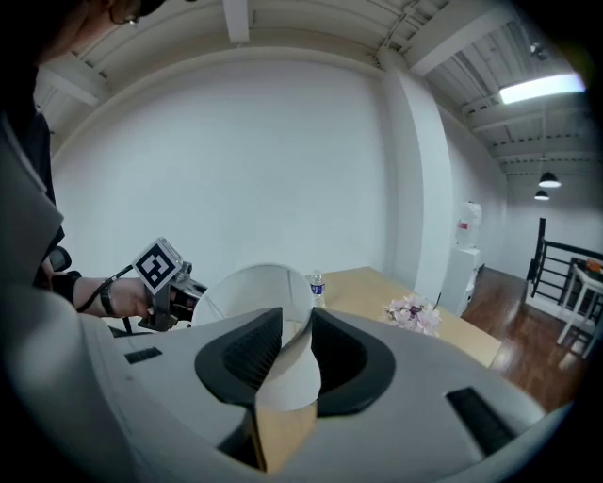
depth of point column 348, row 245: 41.5 inches
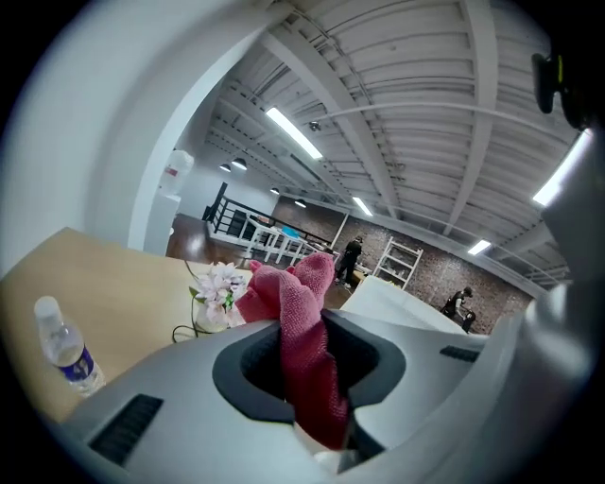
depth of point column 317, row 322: 3.4 inches
